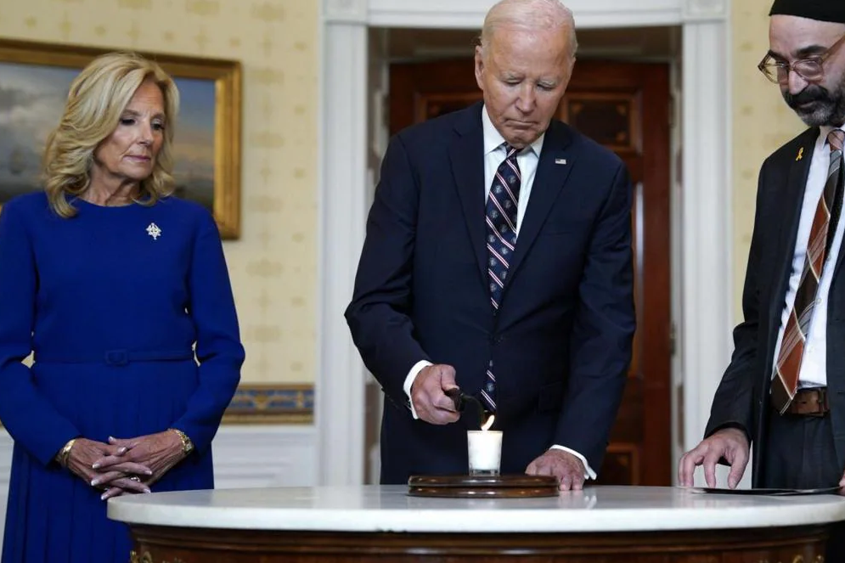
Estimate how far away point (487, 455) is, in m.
2.834
